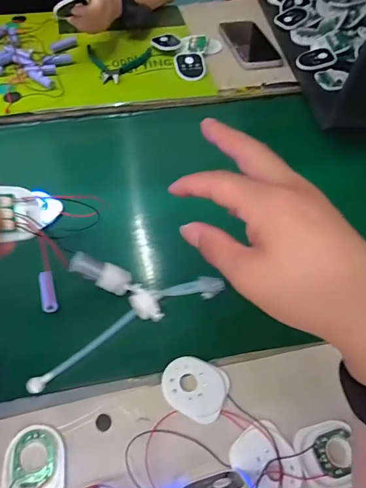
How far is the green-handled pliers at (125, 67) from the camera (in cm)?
61.9
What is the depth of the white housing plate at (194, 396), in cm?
32.5
